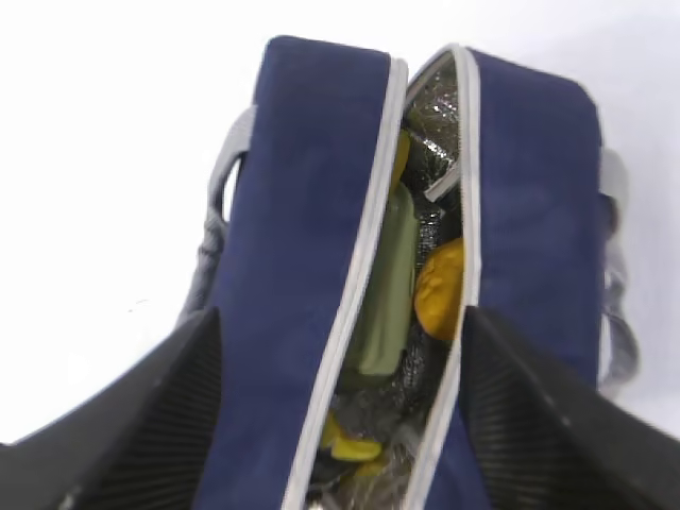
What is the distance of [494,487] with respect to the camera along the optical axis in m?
0.099

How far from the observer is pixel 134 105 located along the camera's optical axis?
1.508ft

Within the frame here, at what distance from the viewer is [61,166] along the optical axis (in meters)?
0.460

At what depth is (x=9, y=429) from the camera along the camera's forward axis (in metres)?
0.435

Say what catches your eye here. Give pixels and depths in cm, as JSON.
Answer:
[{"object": "banana", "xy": [356, 447], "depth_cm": 28.4}, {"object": "green-lidded lunch box", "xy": [388, 288], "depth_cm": 32.9}, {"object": "yellow-orange pear", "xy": [441, 290], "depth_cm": 32.7}, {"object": "bag", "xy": [303, 213], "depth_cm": 20.2}]

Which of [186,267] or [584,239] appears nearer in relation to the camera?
[584,239]

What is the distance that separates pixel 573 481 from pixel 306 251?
0.142 meters

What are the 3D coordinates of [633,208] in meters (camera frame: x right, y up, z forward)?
(0.206, 0.019, 0.371)

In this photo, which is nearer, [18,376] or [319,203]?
[319,203]

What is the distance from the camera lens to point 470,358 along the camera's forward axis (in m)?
0.110

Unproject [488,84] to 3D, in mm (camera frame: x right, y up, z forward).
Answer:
(59, 61, 211)

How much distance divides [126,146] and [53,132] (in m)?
0.073

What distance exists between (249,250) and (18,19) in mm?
454

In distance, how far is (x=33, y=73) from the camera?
0.483 metres

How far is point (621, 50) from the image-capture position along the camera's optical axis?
1.267 feet

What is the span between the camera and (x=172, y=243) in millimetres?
429

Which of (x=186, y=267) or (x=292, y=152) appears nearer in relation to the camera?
(x=292, y=152)

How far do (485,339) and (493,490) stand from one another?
2.8cm
